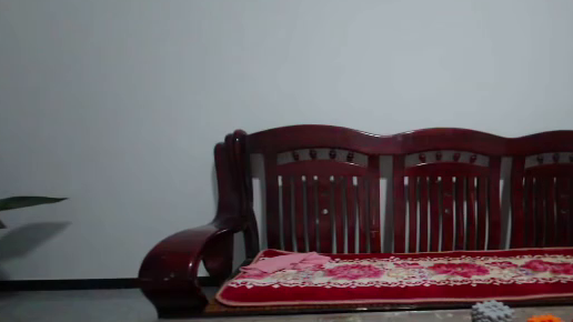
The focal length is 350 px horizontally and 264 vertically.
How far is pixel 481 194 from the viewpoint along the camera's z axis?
1315mm

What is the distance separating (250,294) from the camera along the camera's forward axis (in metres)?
0.932

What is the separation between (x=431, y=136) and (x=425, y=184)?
0.252 meters

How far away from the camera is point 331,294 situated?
2.872ft

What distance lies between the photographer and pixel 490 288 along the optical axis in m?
0.797

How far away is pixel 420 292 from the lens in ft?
2.724

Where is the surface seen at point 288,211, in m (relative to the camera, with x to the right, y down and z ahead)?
(0.002, 0.257, 1.420)

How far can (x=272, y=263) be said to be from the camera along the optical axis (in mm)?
1260

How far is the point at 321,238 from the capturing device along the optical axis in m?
1.376

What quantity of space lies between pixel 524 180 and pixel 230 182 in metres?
1.179

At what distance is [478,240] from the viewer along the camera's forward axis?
1297 millimetres

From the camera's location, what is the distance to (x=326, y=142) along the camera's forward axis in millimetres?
1449

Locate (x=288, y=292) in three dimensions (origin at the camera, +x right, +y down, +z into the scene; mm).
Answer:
(-10, 465, 910)

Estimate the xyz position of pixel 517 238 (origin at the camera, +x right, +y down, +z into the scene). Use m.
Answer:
(0.951, 0.398, 1.251)

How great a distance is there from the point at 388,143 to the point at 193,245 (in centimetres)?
85.5
